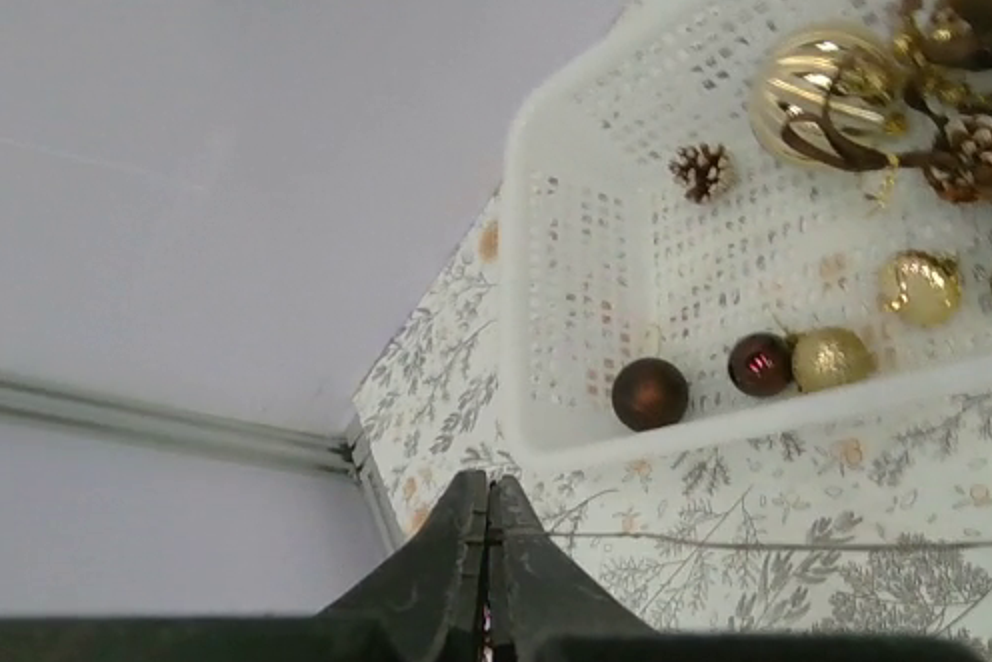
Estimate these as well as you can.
Of the two, the white basket and the brown ball seen at (651,391), which is closest to the camera?
a) the white basket
b) the brown ball
b) the brown ball

the pine cone seen at (701,167) broader than 2.9 in
a) Yes
b) No
b) No

Now find how far the pine cone seen at (701,167) is from the white basket seen at (611,261).
a) 3.5 in
b) 1.6 in
a) 3.5 in

how far away is the pine cone seen at (701,167) from the camera in this shot
a) 28.7 in
b) 42.9 in
c) 19.2 in
c) 19.2 in

